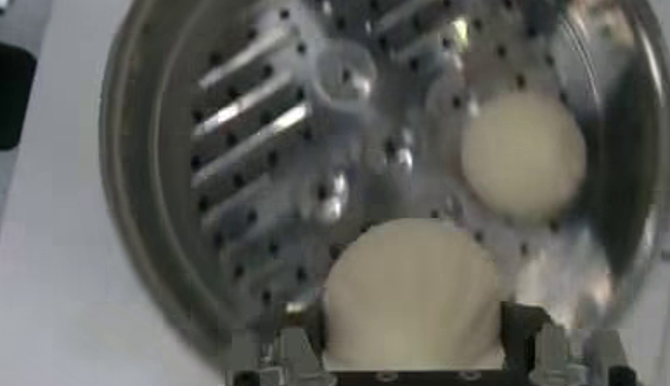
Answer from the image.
Q1. What's nearer the camera in this picture, the spot at pixel x=63, y=291 or the spot at pixel x=618, y=49?
A1. spot at pixel x=618, y=49

Q2. Give me the range from the camera to the baozi @ x=525, y=158. I need it in cm. Leave out the unit.
A2. 30.5

Q3. Which of the two, the spot at pixel x=639, y=18 or the spot at pixel x=272, y=179, is further from the camera?
A3. spot at pixel x=272, y=179

